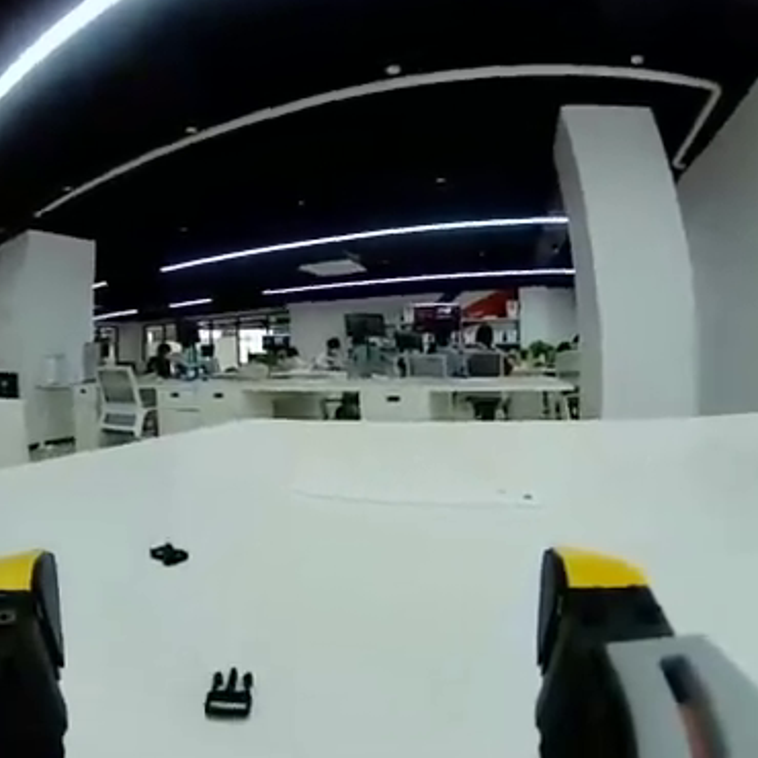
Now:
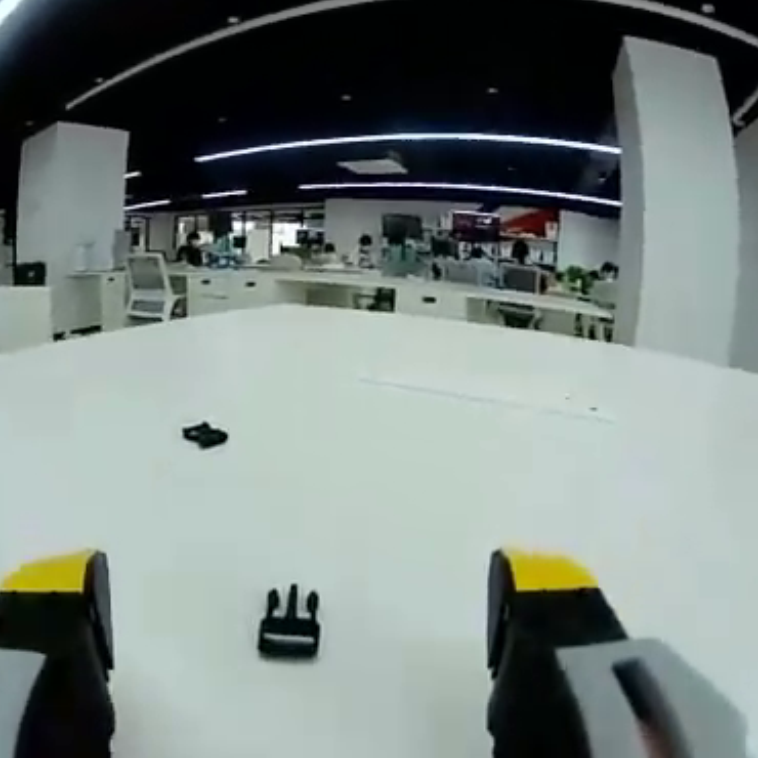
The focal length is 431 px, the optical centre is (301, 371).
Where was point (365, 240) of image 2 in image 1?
[332, 343]
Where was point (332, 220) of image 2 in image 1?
[297, 324]
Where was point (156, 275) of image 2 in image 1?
[127, 388]
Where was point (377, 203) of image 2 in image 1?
[339, 304]
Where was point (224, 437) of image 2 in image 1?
[185, 556]
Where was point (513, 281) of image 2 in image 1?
[477, 368]
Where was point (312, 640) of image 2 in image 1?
[245, 707]
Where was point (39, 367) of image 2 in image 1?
[18, 488]
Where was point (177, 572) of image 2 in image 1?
[143, 663]
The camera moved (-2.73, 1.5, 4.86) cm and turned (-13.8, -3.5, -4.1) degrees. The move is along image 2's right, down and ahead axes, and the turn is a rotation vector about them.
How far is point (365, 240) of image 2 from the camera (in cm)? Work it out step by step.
Match in image 1: (332, 343)
Lens distortion: small
Without the rotation = (332, 343) rotated by (13.8, 3.5, 4.1) degrees = (367, 238)
Shift in x = 367 - 365 = 2 px, too small to triangulate
Estimated depth ≈ 507.3 cm
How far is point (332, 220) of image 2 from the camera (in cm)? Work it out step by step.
Match in image 1: (297, 324)
Lens distortion: too large to triangulate
Estimated depth ≈ 518.6 cm
